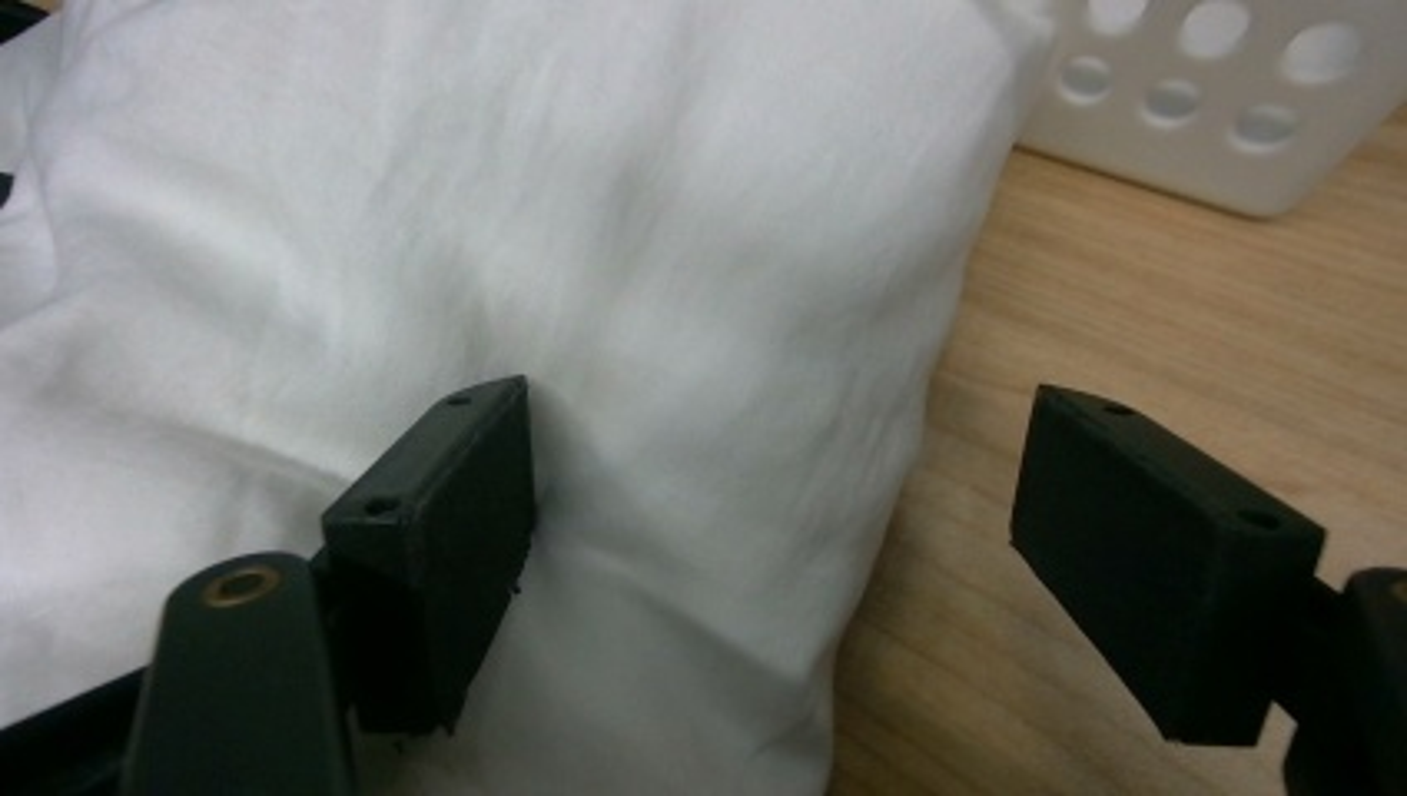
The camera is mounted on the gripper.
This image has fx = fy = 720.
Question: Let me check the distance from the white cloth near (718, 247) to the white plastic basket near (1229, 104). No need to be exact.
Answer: 9 centimetres

